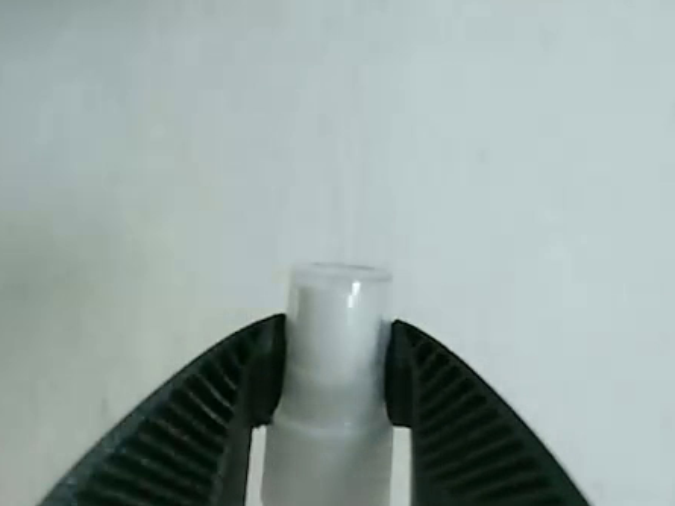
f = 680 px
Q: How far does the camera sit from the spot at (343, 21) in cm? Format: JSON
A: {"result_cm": 33.6}
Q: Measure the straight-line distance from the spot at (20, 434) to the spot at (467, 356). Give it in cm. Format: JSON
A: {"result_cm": 18.7}
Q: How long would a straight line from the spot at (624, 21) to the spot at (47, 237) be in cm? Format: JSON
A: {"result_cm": 30.0}
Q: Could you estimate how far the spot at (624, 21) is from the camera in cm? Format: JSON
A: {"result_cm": 35.2}
